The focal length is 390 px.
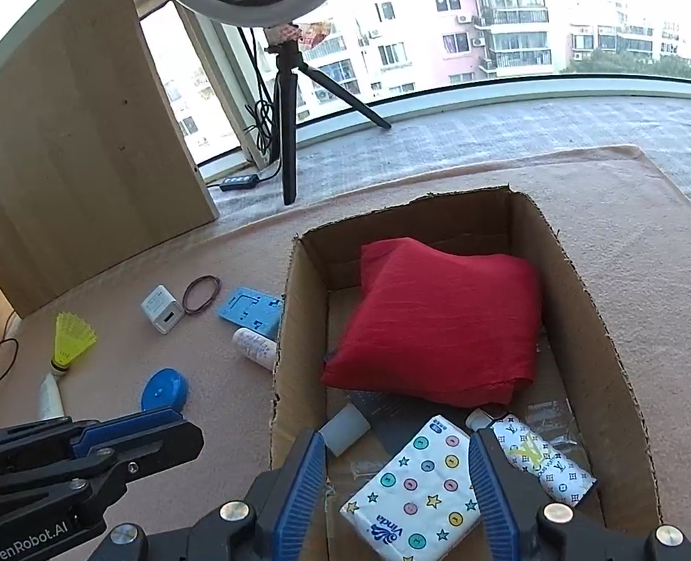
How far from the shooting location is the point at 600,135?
1.291 ft

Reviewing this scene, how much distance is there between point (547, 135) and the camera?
41.7 centimetres

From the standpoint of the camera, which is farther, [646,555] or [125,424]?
[125,424]

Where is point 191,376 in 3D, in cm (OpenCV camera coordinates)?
(-13.9, 8.0, 31.7)

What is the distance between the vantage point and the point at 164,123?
42.0cm

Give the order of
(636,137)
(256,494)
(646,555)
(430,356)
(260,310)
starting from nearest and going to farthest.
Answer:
(646,555) < (256,494) < (430,356) < (260,310) < (636,137)

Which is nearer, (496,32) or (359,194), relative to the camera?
(359,194)

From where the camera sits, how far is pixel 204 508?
226 mm

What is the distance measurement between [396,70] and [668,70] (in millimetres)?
502

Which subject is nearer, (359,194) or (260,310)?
(260,310)

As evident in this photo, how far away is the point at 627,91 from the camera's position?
1.497 feet

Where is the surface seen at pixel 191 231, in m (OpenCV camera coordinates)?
(-0.215, -0.073, 0.507)

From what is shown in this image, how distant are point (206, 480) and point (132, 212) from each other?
0.40 m

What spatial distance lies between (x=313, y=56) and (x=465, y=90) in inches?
9.25

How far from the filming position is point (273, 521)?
7.0 centimetres

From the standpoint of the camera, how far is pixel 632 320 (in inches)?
8.56

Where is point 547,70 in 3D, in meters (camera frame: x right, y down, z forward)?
(0.305, -0.355, 0.496)

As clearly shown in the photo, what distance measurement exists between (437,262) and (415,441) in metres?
0.11

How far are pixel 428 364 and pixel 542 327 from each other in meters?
0.09

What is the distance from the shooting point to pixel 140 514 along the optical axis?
0.24 m

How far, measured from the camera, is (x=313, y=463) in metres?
0.10

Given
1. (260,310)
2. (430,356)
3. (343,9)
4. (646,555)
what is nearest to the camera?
(646,555)

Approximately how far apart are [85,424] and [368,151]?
450mm
